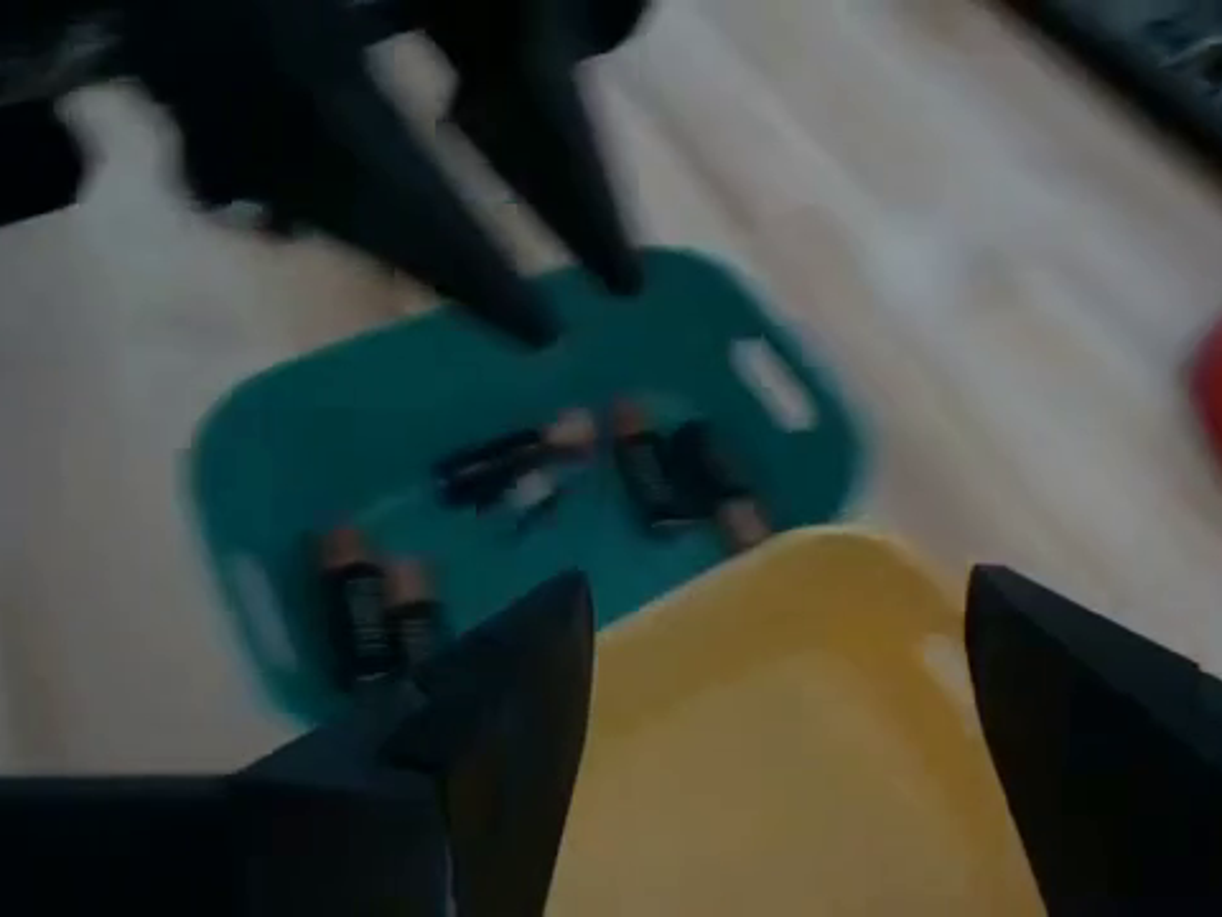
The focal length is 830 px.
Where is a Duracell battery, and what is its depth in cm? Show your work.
Pixel: (365, 650)
Opposite edges: (326, 612), (386, 603)
Size in the image = √((386 - 326)² + (612 - 603)²) = 61 px
Actual size ≈ 1.6 cm
Distance = focal length × actual size / size in the image = 830 × 1.6 / 61 = 21.8 cm
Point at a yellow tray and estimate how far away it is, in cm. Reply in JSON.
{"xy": [790, 790], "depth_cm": 21.9}
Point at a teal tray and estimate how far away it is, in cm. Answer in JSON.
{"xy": [319, 444], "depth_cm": 22.2}
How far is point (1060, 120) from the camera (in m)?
0.420
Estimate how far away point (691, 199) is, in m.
0.354
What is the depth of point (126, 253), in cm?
30.2
